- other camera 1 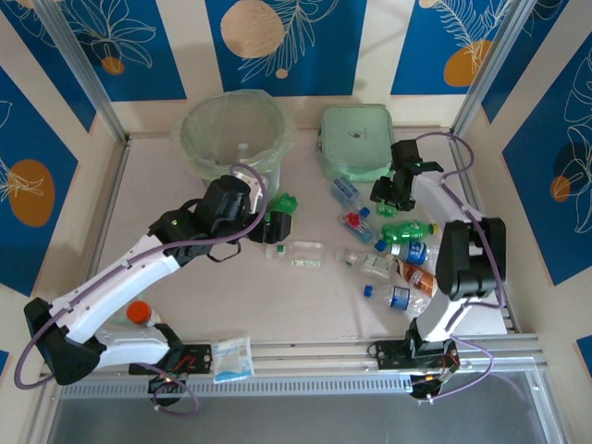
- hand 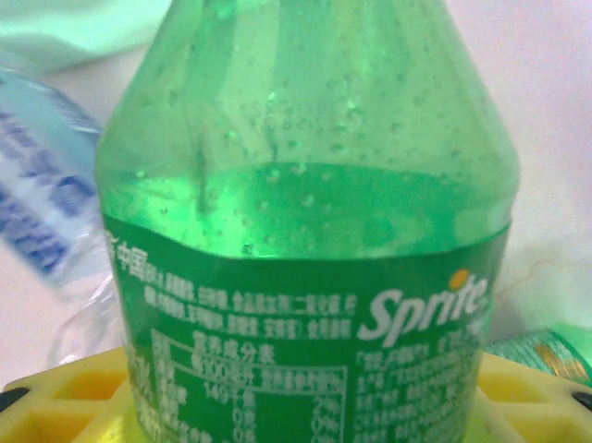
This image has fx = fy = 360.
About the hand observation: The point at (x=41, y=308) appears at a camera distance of 21cm.
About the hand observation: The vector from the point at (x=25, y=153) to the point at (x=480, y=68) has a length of 19cm.
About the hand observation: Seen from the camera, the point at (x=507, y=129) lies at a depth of 16cm.
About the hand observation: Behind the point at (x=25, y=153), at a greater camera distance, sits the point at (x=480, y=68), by 2cm.
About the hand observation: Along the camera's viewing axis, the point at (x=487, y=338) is 17cm out.
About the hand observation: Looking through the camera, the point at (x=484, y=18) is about 16cm away.
